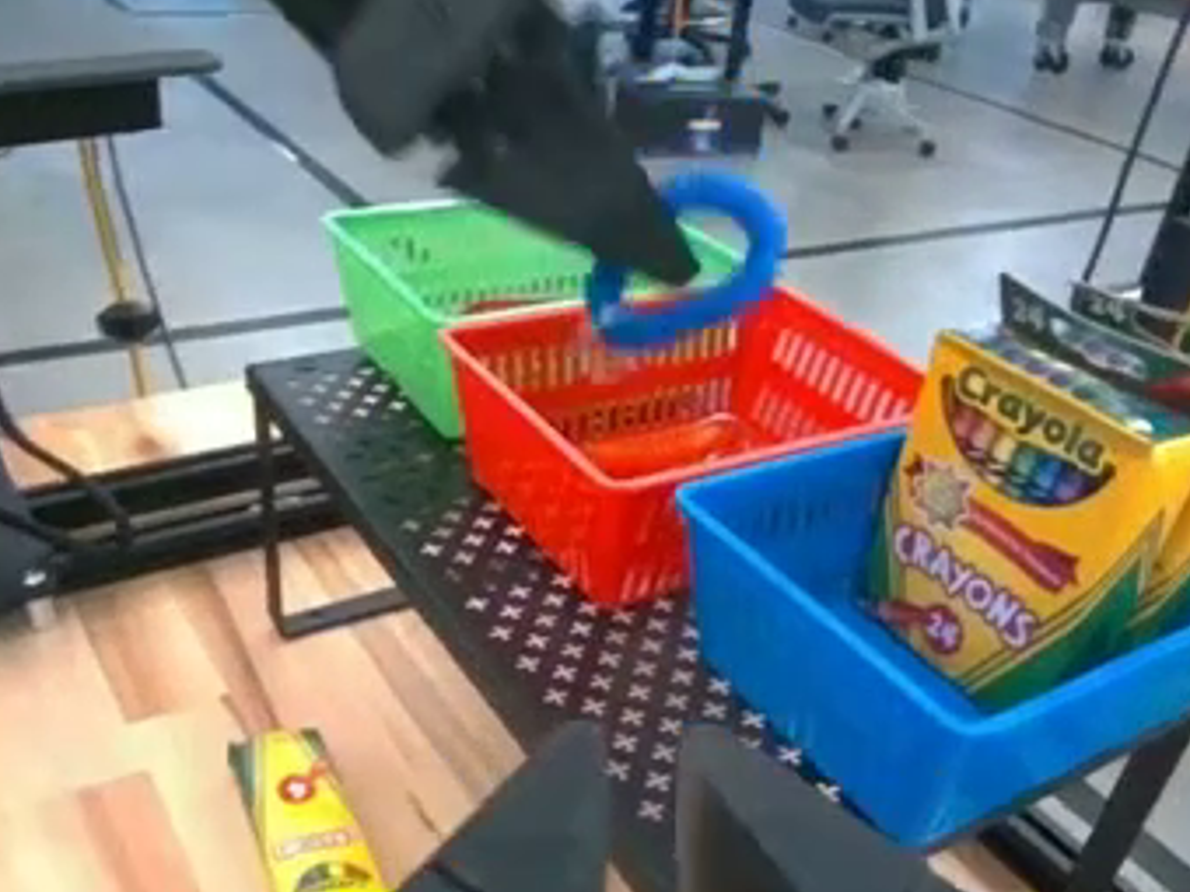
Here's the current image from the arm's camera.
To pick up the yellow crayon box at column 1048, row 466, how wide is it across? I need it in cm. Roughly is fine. approximately 8 centimeters
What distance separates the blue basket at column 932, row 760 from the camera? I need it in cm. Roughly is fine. approximately 26 centimeters
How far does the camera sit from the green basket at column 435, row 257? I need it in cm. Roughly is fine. approximately 50 centimeters
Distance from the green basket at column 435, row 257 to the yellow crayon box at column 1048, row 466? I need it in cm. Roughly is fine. approximately 29 centimeters
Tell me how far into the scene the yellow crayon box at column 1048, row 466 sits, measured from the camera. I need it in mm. approximately 300 millimeters
